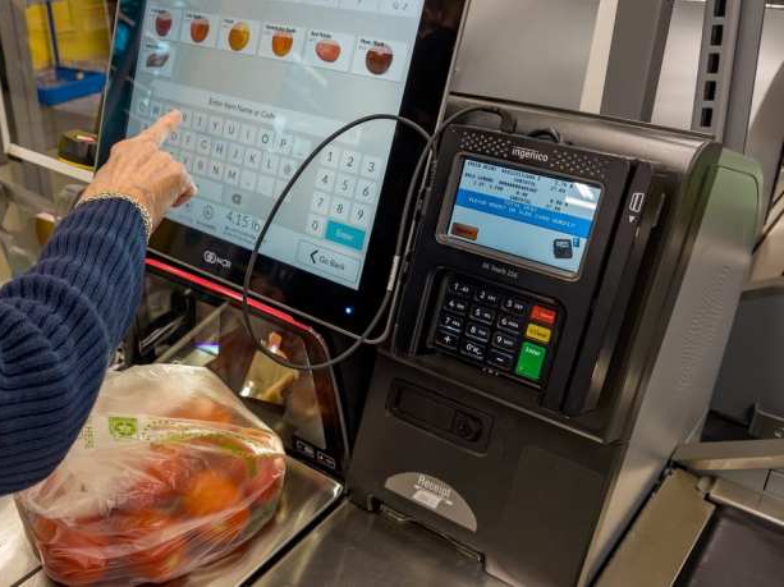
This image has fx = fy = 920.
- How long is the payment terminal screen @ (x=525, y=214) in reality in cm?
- It's 9.5 centimeters long.
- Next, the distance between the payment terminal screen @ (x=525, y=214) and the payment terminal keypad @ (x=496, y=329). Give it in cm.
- 8.4 centimeters or so.
